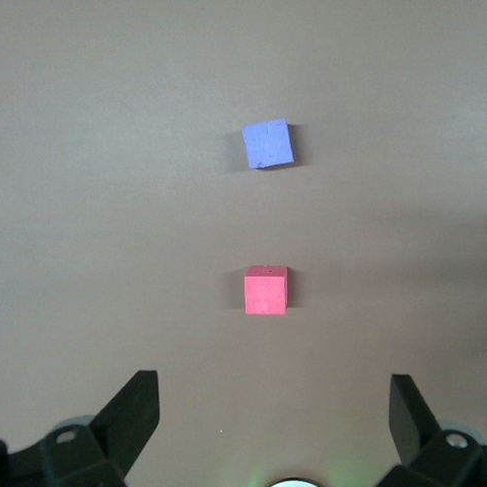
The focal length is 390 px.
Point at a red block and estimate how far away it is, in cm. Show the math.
Pixel: (266, 291)
Edge pixels: (265, 266), (265, 315)
Size in the image = 315 - 266 = 49 px
Actual size ~ 7.5 cm
Distance from the camera = focal length * actual size / size in the image = 390 * 7.5 / 49 = 59.7 cm
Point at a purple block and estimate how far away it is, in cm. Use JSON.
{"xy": [269, 143], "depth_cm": 54.1}
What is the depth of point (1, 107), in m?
0.595
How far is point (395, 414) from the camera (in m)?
0.147
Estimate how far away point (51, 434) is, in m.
0.103
